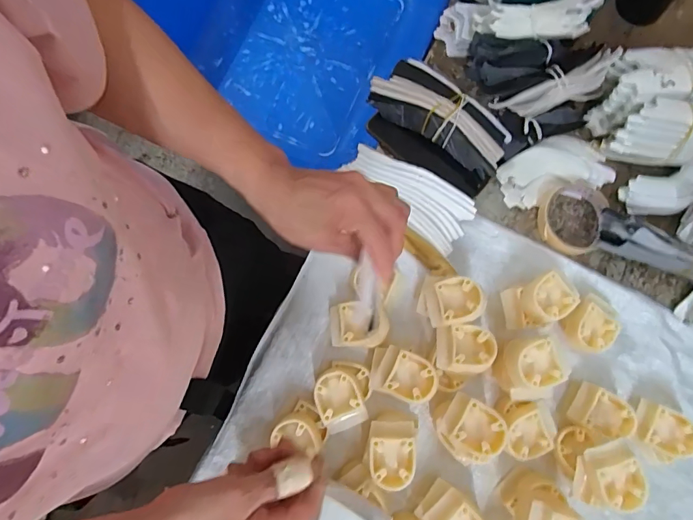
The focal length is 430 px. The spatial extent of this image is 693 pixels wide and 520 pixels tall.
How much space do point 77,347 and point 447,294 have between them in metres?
0.334

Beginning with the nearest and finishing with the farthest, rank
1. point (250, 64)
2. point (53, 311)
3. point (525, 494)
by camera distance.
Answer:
point (53, 311)
point (525, 494)
point (250, 64)

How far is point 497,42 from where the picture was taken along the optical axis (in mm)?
500

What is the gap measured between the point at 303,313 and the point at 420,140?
25.8 cm

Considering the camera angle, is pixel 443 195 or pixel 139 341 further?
pixel 443 195

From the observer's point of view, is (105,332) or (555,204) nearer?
(105,332)

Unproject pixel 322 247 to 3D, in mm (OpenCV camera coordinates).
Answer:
(-17, -9, 333)

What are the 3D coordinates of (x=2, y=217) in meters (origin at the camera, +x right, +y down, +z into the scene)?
(-0.125, -0.015, 0.170)

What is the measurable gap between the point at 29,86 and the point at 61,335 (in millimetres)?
104

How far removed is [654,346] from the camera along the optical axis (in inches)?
18.62

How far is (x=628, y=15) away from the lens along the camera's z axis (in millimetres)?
553

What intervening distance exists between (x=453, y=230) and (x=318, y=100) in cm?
47.2

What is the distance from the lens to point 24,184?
0.578ft

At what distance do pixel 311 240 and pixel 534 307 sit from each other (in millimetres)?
269

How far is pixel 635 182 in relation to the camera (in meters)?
0.501

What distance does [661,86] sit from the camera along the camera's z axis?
0.469m

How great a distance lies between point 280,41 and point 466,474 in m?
0.826

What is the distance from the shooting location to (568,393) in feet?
1.555

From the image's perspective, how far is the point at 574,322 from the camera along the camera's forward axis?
0.463 metres

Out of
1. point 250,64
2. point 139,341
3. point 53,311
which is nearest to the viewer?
point 53,311

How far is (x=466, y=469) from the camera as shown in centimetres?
47.2

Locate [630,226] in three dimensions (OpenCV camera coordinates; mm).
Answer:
(327, -38, 467)

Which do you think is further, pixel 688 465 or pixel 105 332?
pixel 688 465
